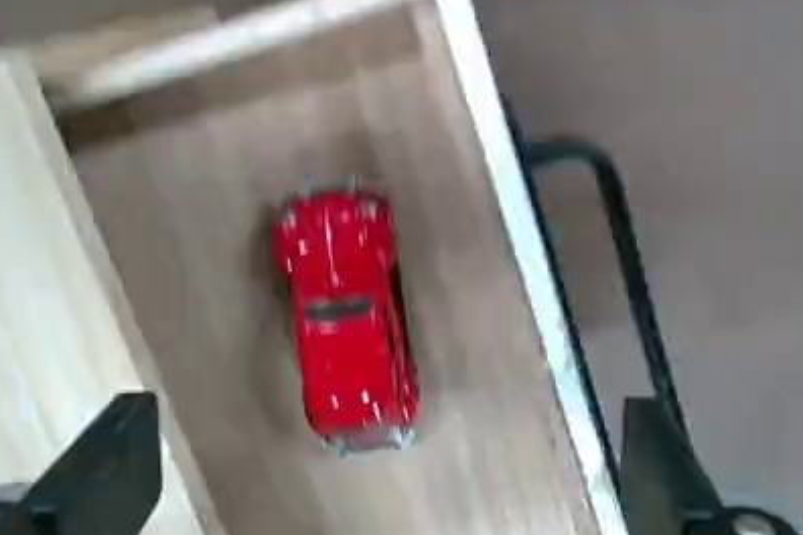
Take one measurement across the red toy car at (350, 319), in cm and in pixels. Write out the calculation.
True size ≈ 4.2 cm
Endpoints: (294, 329), (405, 311)
Size in pixels = √((405 - 294)² + (329 - 311)²) = 112 px
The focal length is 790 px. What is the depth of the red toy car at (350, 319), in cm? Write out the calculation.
Distance = focal length × true size / size in pixels = 790 × 4.2 / 112 = 29.6 cm
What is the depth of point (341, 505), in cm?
33.8
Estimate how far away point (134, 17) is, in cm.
42.1
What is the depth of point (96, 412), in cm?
24.5
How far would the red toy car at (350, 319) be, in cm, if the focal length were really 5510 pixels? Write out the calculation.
Distance = focal length × true size / size in pixels = 5510 × 4.2 / 112 = 206.6 cm
